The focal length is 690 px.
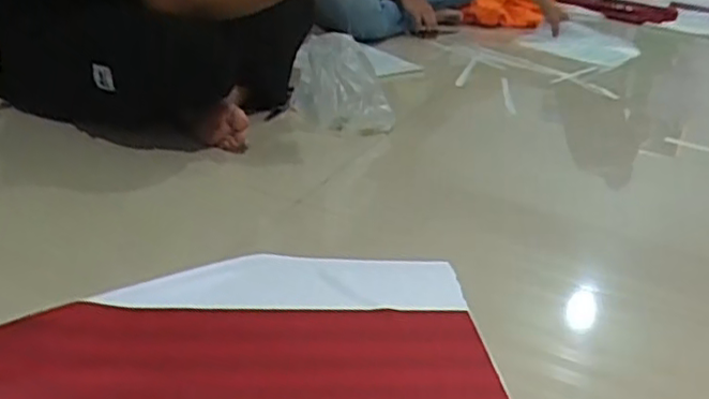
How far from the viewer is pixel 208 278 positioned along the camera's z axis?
78.2 cm

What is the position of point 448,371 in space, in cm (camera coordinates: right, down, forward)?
(9.5, 17.4, 70.2)

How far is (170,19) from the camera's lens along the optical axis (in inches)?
38.90

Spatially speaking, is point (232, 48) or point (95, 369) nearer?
point (95, 369)

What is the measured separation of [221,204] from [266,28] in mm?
272

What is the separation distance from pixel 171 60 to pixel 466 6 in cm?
119.5

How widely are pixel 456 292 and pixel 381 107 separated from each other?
49.5 cm

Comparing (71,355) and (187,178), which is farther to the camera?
(187,178)

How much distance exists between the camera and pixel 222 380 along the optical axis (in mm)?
664

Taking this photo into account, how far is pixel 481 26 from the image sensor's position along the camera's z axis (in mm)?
2100

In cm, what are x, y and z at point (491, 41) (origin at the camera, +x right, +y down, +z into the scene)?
(40.9, -47.3, 207.7)

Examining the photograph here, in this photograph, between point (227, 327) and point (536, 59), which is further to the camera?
point (536, 59)

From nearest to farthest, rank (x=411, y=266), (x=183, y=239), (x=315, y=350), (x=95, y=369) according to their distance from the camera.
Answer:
(x=95, y=369), (x=315, y=350), (x=411, y=266), (x=183, y=239)

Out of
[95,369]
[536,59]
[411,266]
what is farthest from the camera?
[536,59]

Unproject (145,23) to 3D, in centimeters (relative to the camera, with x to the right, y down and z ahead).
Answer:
(-29.3, -24.7, 97.2)

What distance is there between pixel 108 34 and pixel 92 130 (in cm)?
18.4

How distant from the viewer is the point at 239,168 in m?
1.09

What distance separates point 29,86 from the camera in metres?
1.10

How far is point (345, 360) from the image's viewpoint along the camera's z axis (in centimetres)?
70.2

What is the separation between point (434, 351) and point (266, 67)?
60.5 cm

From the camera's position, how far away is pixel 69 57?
3.419 ft

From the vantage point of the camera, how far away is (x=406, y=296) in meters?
0.83

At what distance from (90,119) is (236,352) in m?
0.58
